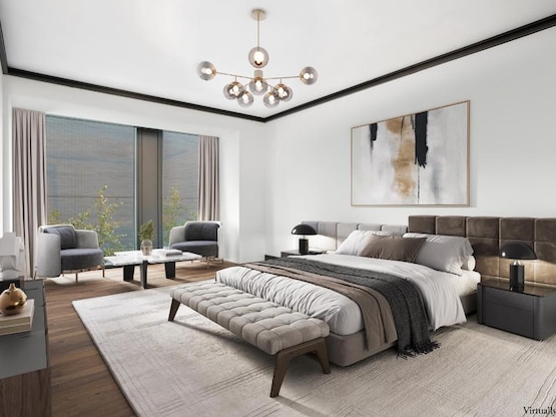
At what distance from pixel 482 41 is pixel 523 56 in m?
0.45

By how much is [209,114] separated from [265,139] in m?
1.26

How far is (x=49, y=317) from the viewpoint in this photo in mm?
3719

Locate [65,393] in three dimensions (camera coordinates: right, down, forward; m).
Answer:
(-1.33, 1.15, 2.22)

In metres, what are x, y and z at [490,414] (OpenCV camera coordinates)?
(1.18, 1.14, 1.94)

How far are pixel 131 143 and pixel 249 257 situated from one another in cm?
317

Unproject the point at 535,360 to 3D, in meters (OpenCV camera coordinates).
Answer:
(1.92, 1.13, 2.60)

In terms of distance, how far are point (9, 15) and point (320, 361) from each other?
4111 millimetres

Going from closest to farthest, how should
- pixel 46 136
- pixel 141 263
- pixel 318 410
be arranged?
1. pixel 318 410
2. pixel 141 263
3. pixel 46 136

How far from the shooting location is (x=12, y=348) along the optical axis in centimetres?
169

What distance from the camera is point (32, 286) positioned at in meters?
2.97

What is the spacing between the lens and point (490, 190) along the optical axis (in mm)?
3795

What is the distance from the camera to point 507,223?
11.6 feet

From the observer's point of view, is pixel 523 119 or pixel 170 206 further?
pixel 170 206

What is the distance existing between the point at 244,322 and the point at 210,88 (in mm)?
3985

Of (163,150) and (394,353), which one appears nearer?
(394,353)

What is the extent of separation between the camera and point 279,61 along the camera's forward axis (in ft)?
14.1

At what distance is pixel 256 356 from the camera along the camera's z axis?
8.96ft

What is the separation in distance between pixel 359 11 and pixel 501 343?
314 cm

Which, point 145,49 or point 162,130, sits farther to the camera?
point 162,130

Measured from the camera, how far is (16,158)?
18.1 feet

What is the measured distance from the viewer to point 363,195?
5130 mm

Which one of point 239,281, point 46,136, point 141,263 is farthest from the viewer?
point 46,136
